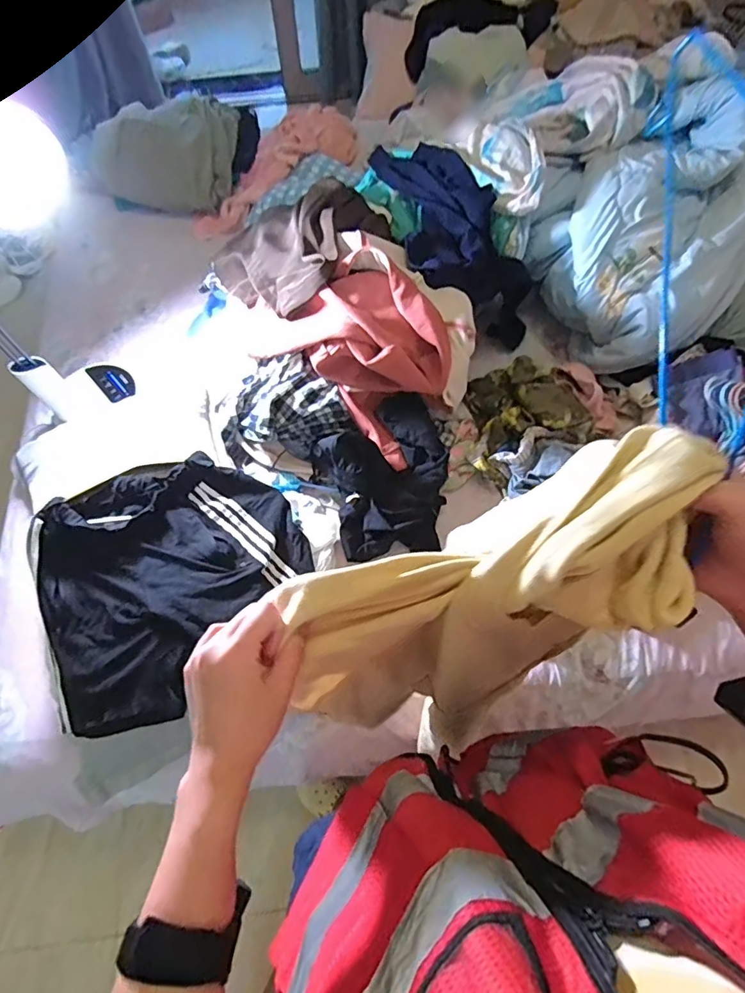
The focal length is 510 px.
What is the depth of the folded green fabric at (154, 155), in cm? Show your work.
Edge pixels: (87, 155), (235, 155)
Real size ~ 40.6 cm
Size in pixels = 235 - 87 = 148 px
Distance from the camera = focal length * real size / size in pixels = 510 * 40.6 / 148 = 139.9 cm
